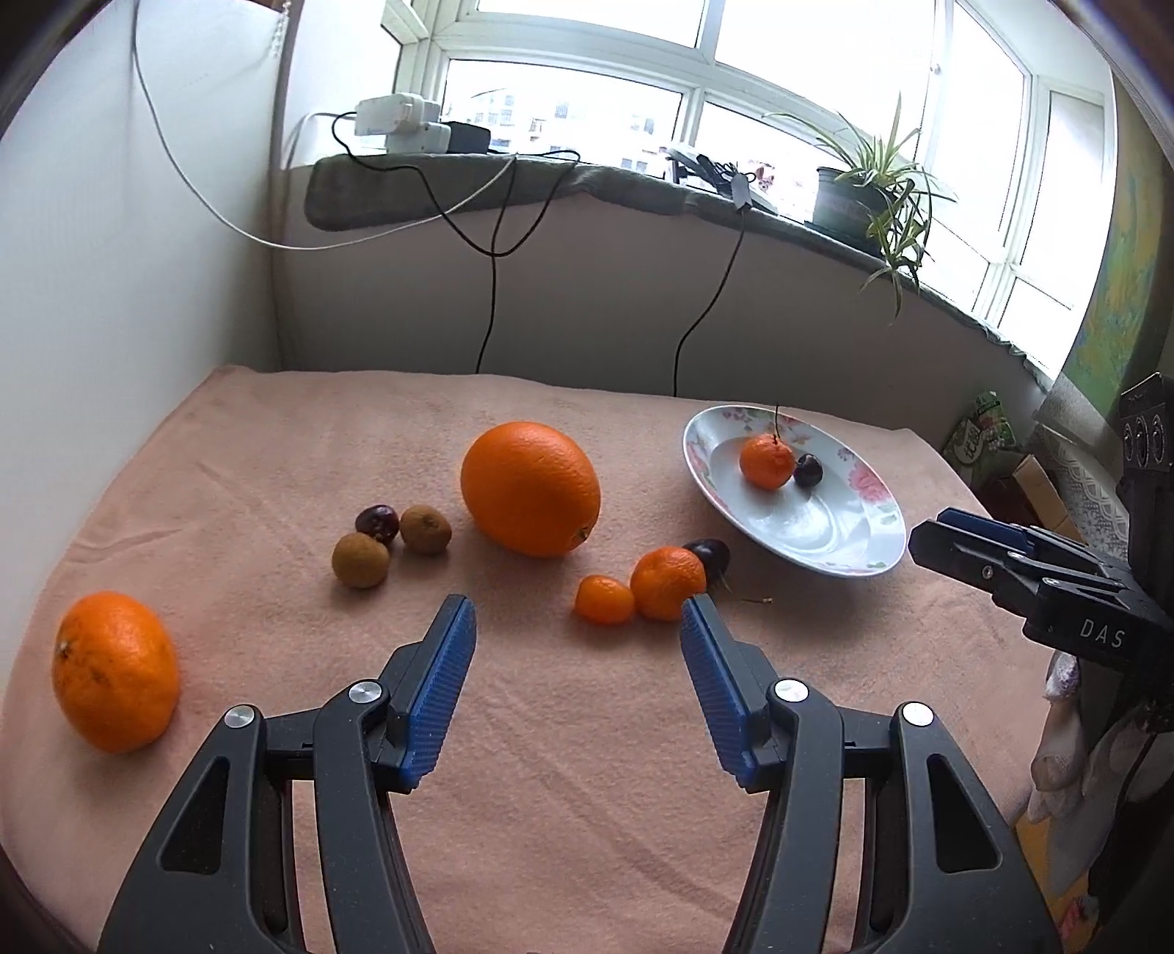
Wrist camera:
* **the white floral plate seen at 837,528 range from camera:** 29 centimetres
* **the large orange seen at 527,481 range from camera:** 21 centimetres
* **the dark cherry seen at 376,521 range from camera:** 22 centimetres
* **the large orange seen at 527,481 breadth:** 7 centimetres
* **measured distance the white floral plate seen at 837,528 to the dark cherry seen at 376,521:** 30 centimetres
